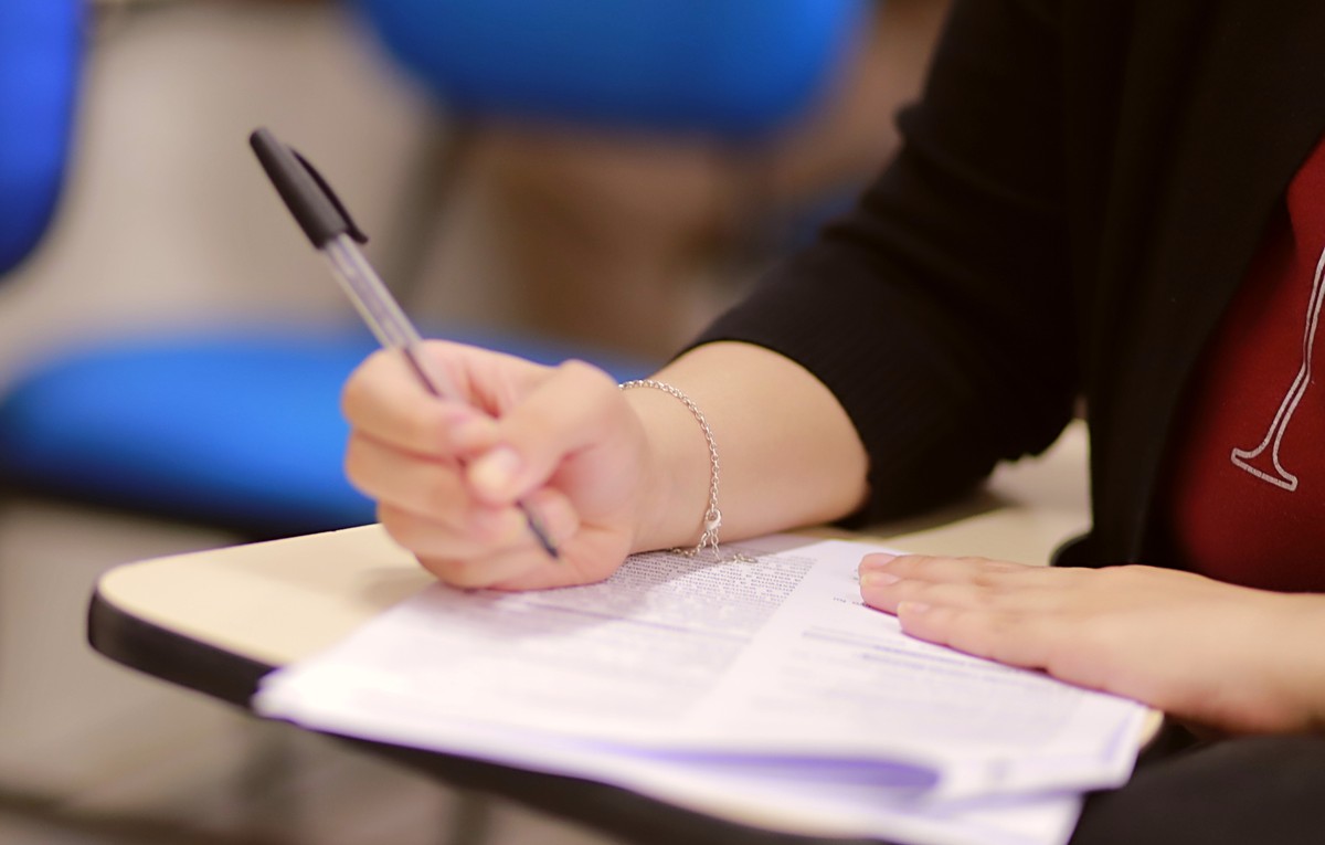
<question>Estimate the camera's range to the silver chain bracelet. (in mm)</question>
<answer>582 millimetres</answer>
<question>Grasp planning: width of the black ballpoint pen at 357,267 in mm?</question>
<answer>8 millimetres</answer>
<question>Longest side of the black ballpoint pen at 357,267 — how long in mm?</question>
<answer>136 millimetres</answer>
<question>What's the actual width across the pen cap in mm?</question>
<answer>12 millimetres</answer>
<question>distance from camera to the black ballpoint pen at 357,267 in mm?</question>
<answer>514 millimetres</answer>
